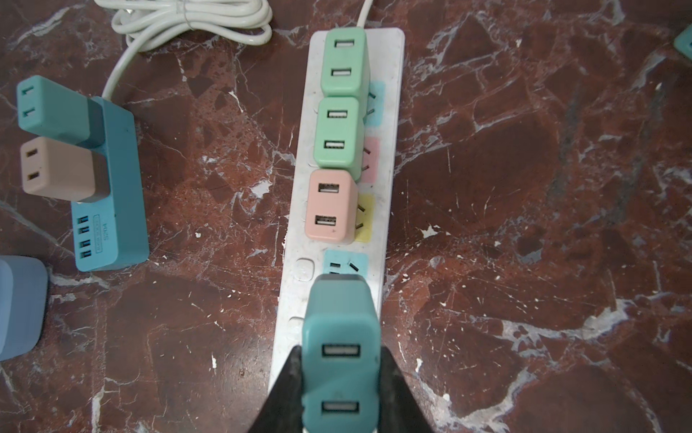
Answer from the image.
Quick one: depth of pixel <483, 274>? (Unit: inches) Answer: 7.6
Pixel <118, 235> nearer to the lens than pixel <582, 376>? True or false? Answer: false
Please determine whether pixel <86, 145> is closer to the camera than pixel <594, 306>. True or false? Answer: false
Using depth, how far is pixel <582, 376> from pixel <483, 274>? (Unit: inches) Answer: 3.6
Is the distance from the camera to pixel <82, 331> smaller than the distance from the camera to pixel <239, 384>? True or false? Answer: false
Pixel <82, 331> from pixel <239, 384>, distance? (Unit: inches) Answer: 7.4
